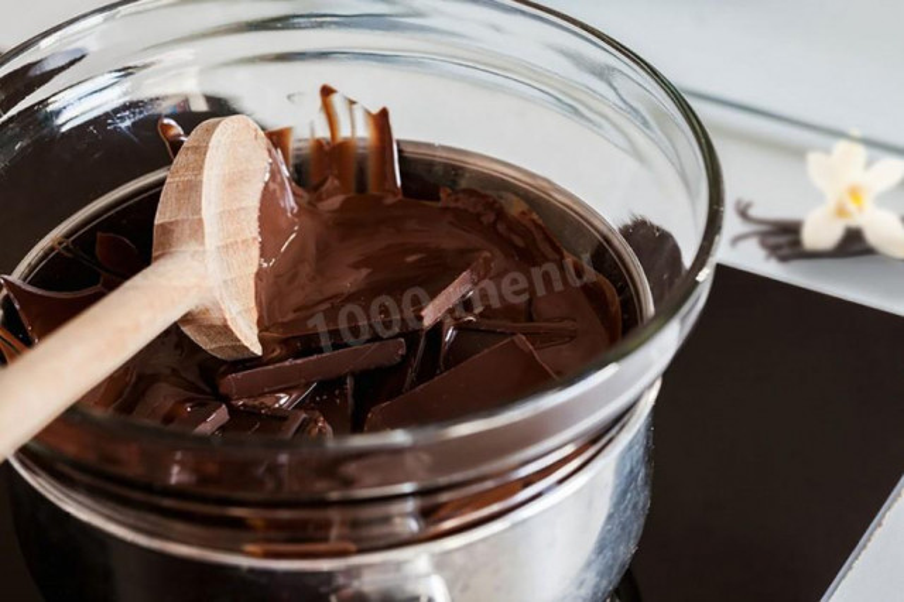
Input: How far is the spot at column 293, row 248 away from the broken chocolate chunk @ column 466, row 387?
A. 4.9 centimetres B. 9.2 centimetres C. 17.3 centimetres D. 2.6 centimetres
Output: B. 9.2 centimetres
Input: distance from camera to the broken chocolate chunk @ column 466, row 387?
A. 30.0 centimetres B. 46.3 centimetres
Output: B. 46.3 centimetres
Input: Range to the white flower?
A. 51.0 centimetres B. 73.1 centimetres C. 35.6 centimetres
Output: B. 73.1 centimetres
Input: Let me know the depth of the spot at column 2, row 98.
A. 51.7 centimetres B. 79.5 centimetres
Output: A. 51.7 centimetres
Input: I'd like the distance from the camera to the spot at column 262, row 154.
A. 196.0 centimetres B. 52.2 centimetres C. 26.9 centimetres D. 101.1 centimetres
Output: B. 52.2 centimetres
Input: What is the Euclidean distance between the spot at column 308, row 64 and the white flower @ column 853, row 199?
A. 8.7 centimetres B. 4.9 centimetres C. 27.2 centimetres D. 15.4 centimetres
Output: C. 27.2 centimetres
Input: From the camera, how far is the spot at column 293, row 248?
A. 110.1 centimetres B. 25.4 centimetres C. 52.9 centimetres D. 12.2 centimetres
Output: C. 52.9 centimetres
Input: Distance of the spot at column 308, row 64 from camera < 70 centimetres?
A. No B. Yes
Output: B. Yes
